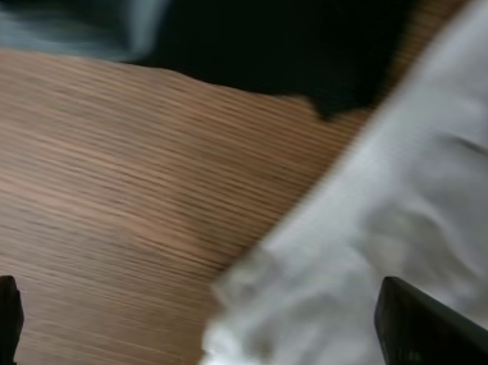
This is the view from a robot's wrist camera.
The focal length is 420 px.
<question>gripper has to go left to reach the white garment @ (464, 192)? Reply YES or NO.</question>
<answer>NO</answer>
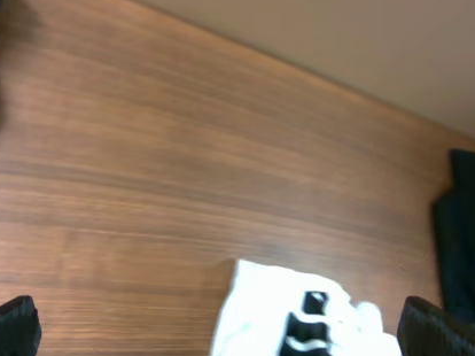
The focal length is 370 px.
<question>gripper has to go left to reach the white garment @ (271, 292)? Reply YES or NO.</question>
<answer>NO</answer>
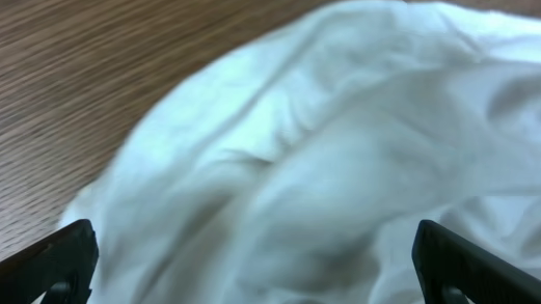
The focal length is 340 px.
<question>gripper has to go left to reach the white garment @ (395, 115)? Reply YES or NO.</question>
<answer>NO</answer>
